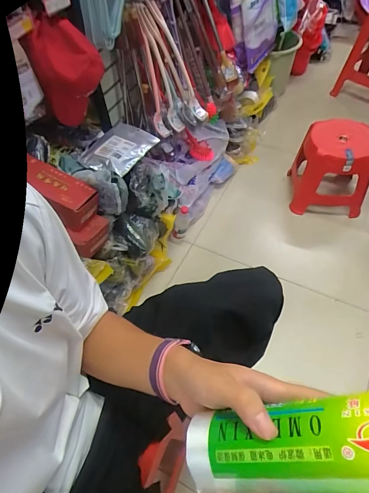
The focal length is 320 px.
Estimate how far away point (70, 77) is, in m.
0.848
